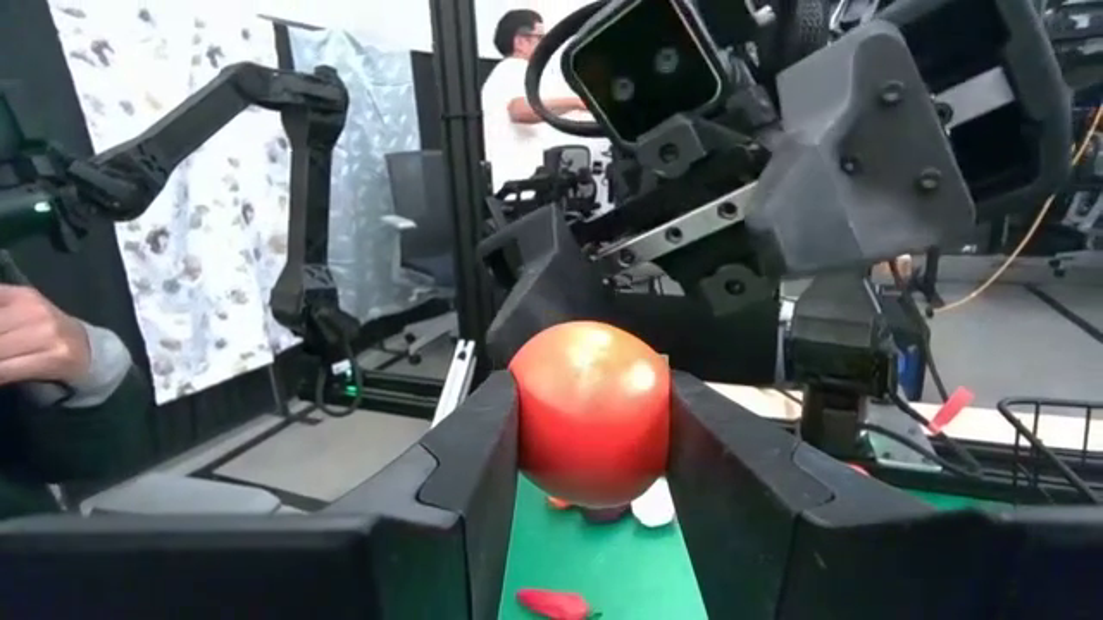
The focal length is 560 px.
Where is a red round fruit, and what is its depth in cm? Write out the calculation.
Position in the image: (590, 410)
Endpoints: (590, 321), (590, 505)
Apparent span = 505 - 321 = 184 px
True span ≈ 3.1 cm
Depth = focal length × true span / apparent span = 560 × 3.1 / 184 = 9.4 cm
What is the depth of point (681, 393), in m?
0.098
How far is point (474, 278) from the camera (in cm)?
59.7
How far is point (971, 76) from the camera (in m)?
0.142
